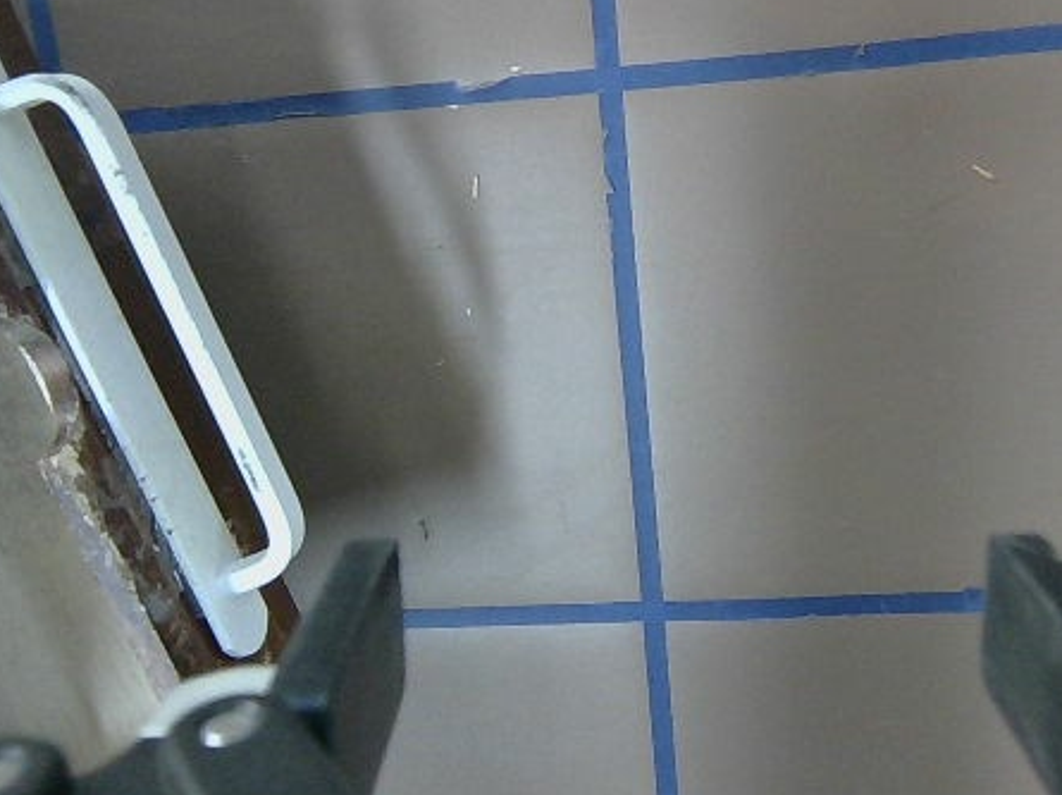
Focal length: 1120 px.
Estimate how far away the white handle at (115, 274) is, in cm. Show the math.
Actual span ≈ 16.3 cm
Edges: (20, 80), (266, 584)
Span in pixels = √((266 - 20)² + (584 - 80)²) = 561 px
Distance = focal length × actual span / span in pixels = 1120 × 16.3 / 561 = 32.5 cm
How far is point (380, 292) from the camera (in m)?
0.48
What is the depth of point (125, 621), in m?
0.32
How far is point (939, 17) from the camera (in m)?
0.43
